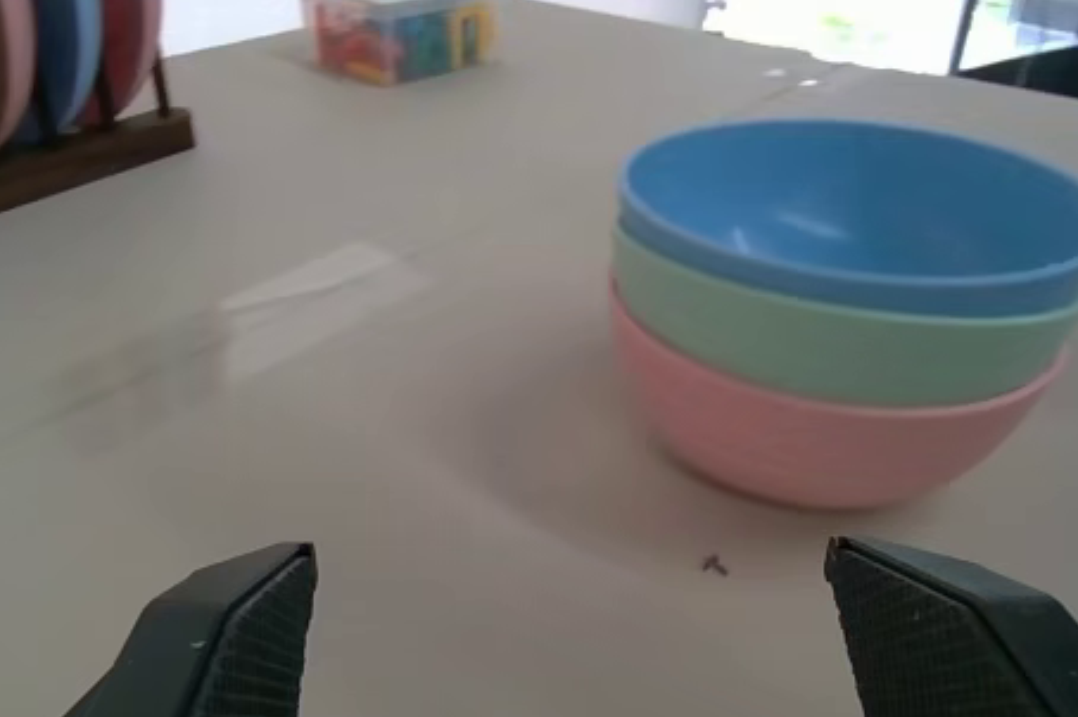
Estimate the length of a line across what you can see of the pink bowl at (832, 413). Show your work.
Actual size: about 9.9 cm
Edge pixels: (631, 381), (1002, 440)
Apparent size = sqrt((1002 - 631)^2 + (440 - 381)^2) = 376 px
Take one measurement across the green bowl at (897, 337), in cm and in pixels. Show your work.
Actual size: about 10.8 cm
Edge pixels: (623, 302), (1052, 358)
Apparent size = sqrt((1052 - 623)^2 + (358 - 302)^2) = 433 px
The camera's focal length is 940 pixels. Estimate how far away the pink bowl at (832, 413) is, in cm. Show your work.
Distance from the camera = focal length * actual size / apparent size = 940 * 9.9 / 376 = 24.8 cm
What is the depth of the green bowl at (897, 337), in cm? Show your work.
Distance from the camera = focal length * actual size / apparent size = 940 * 10.8 / 433 = 23.4 cm
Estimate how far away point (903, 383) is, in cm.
22.5
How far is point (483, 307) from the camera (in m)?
0.395
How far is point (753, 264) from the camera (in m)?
0.222
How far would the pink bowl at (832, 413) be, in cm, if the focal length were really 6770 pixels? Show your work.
Distance from the camera = focal length * actual size / apparent size = 6770 * 9.9 / 376 = 178.3 cm
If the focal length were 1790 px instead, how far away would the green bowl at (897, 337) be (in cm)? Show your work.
Distance from the camera = focal length * actual size / apparent size = 1790 * 10.8 / 433 = 44.6 cm
